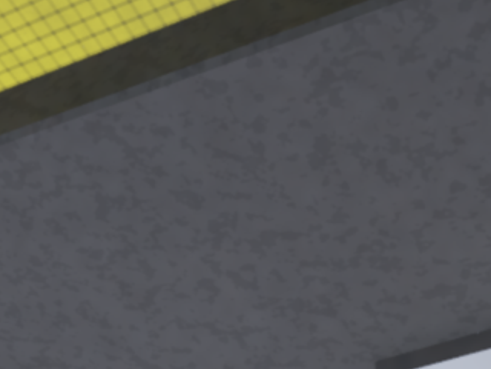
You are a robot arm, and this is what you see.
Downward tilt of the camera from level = 47°
